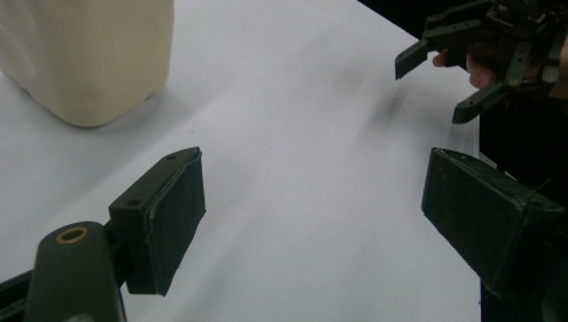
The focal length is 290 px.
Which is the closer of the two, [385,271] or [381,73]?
[385,271]

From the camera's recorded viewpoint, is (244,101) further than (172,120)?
Yes

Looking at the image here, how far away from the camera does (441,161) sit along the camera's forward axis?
92 millimetres

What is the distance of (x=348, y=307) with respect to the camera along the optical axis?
18.8 centimetres

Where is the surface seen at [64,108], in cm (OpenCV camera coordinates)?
(-13.0, -3.2, 17.1)

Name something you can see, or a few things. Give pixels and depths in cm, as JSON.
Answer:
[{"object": "cup", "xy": [86, 54], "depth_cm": 14.3}]

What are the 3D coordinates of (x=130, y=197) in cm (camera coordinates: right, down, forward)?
(-3.7, 0.9, 6.9)

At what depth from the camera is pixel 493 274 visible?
0.240 ft

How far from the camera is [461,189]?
0.275 ft

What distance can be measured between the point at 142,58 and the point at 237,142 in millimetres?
88

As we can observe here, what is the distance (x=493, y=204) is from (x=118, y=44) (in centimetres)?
17.8

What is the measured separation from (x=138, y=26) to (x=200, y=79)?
9.8 cm

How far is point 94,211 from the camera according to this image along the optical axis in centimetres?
16.5

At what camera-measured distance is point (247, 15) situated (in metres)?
0.342

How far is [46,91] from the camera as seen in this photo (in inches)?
6.55

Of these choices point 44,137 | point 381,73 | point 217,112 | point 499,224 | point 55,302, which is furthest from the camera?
point 381,73

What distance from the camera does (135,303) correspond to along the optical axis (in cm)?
14.8

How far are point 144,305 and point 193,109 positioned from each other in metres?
0.144
